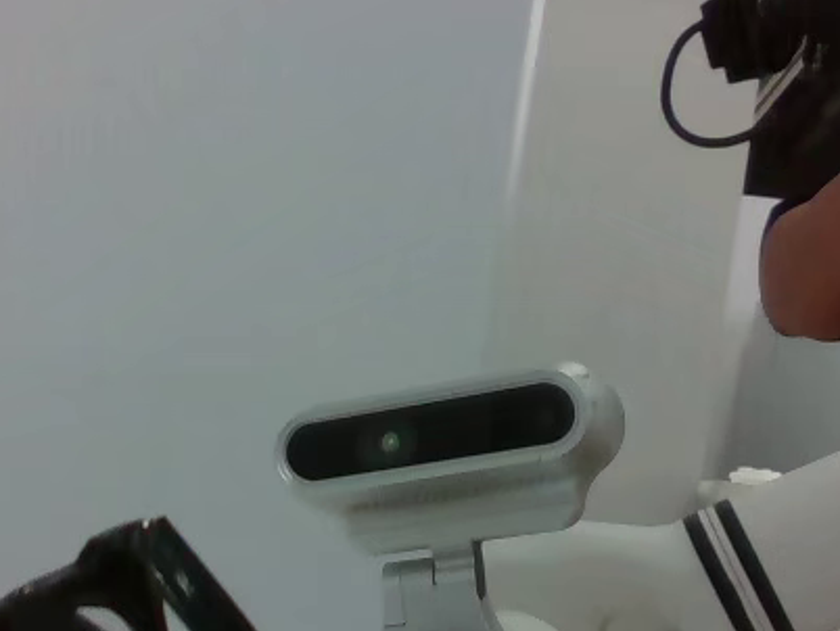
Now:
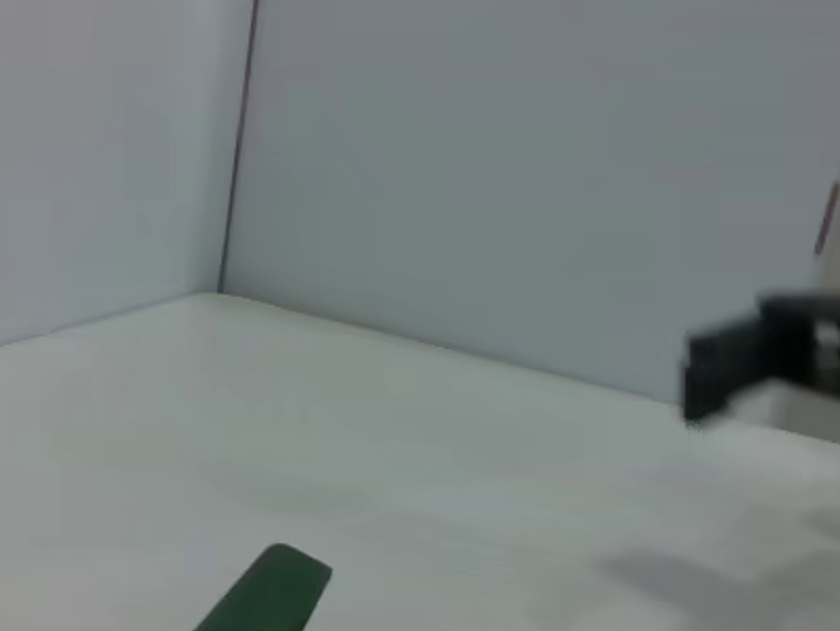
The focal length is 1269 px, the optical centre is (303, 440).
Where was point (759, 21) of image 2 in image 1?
[341, 544]
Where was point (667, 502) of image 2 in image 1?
out of view
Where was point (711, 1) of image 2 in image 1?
[294, 524]
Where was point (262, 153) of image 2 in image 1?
out of view
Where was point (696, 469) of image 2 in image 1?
out of view
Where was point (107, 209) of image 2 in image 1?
out of view
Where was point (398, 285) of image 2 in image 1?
out of view
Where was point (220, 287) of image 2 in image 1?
out of view
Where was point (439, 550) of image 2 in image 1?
out of view
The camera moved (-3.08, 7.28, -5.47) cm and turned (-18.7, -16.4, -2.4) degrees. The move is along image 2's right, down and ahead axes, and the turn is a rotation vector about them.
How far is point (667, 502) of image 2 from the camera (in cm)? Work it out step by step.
In image 1: out of view, so can't triangulate
Estimated depth ≈ 63.3 cm
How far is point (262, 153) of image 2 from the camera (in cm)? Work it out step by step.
In image 1: out of view, so can't triangulate
Estimated depth ≈ 89.1 cm
